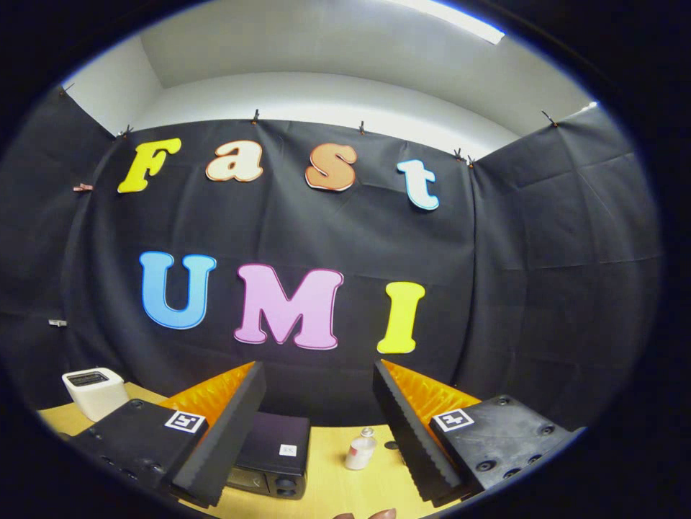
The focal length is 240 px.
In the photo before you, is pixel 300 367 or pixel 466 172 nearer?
pixel 300 367

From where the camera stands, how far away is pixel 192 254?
0.768 metres

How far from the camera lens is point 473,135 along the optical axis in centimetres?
125.6

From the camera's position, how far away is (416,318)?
2.926 feet

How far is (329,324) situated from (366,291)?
19.5 centimetres

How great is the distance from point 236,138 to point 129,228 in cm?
69.9

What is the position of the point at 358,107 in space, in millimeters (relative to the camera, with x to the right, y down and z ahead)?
(104, -1004, 1095)

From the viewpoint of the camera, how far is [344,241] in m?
0.892

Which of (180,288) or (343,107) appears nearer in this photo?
(180,288)

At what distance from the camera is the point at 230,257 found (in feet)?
2.623

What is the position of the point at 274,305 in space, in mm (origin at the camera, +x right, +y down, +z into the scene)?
(-249, 185, 792)

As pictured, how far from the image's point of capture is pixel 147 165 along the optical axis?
30.09 inches

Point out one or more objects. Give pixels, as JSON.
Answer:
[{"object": "toaster oven", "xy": [272, 465]}]

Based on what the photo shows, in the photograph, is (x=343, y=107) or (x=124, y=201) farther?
(x=343, y=107)

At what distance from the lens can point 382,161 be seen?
100.5 centimetres

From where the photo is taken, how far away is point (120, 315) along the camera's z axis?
2.085 feet

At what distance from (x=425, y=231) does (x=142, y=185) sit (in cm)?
134.0

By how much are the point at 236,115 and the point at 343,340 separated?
1.366m
